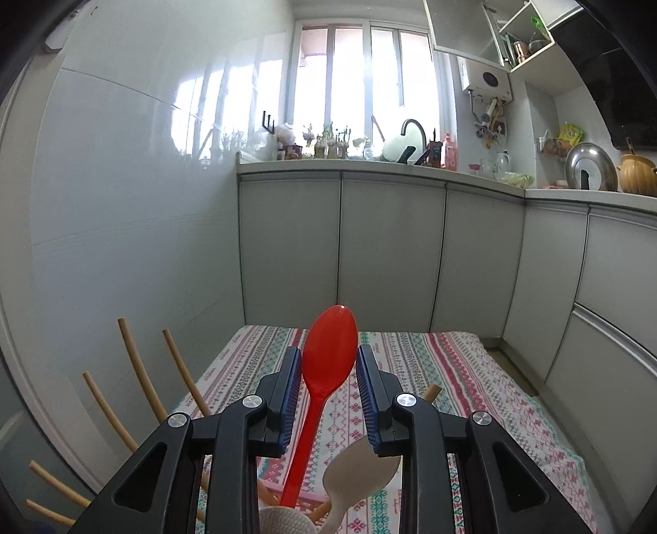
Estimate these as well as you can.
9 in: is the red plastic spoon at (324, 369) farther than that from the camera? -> no
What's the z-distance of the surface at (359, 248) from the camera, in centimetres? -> 94.6
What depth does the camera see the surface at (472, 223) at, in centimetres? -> 87.7
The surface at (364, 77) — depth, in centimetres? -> 127.0
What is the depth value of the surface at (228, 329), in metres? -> 0.919
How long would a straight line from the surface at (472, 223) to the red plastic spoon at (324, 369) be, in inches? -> 39.3
